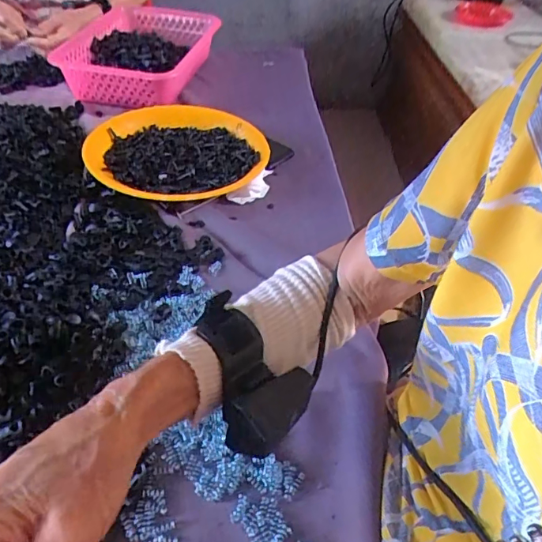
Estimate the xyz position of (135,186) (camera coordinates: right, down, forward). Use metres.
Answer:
(-0.175, -0.110, 0.612)

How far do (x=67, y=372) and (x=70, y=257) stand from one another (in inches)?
6.36

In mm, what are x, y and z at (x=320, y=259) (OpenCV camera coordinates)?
(39, -9, 378)

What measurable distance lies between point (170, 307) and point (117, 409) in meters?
0.246

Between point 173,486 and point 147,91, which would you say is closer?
point 173,486

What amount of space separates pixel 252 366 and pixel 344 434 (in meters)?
0.137

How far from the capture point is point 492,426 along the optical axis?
28.6 centimetres

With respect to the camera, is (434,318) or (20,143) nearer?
(434,318)

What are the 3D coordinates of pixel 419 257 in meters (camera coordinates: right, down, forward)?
(0.097, -0.009, 0.309)

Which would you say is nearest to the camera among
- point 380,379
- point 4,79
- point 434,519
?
point 434,519

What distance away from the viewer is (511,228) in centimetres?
25.9

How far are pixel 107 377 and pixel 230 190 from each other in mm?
288

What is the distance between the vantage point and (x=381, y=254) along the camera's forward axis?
323 mm

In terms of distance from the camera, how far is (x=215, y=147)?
68.2 centimetres

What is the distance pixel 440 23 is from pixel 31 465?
4.939ft

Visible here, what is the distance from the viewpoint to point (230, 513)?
1.171 ft

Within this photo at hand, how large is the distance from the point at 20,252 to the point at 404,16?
1502 mm

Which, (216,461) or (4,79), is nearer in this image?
(216,461)

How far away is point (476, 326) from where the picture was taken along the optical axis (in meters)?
0.313

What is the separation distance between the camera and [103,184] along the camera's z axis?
0.600 metres

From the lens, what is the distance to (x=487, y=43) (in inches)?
44.60

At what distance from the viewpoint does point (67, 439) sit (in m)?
0.220

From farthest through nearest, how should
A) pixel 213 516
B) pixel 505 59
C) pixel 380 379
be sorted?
1. pixel 505 59
2. pixel 380 379
3. pixel 213 516
